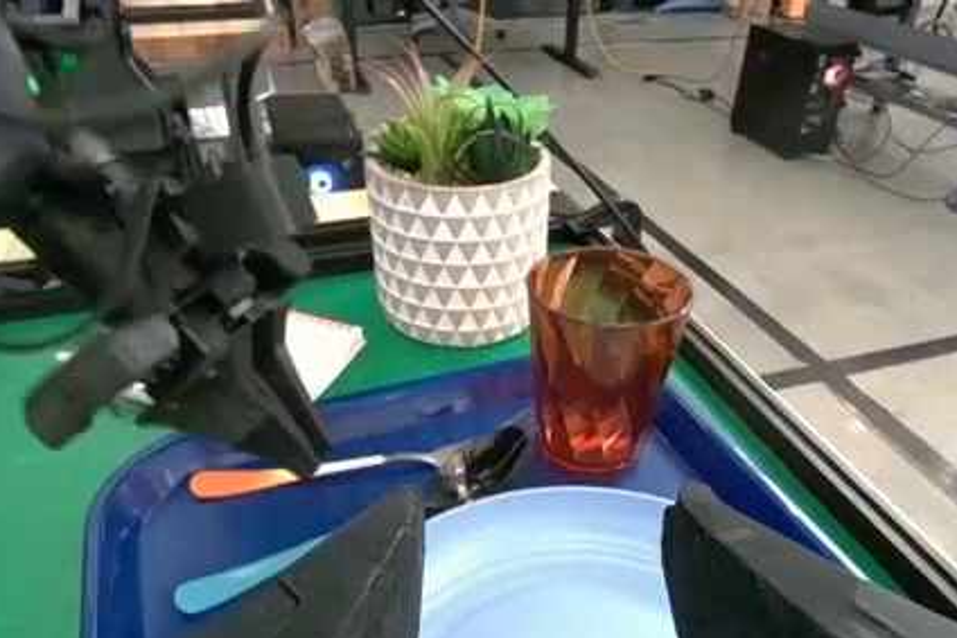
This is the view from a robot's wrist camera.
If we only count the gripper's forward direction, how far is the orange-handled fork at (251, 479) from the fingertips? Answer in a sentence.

Ignoring sideways offset, the orange-handled fork at (251, 479) is ahead of the fingertips along the gripper's axis by 290 millimetres.

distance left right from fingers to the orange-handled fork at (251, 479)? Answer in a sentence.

The horizontal offset in the image from the tool tip to the orange-handled fork at (251, 479) is 152 millimetres left.

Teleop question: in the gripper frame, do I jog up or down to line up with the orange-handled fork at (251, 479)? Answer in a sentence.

For pointing at the orange-handled fork at (251, 479), the required vertical shift in gripper coordinates is down.

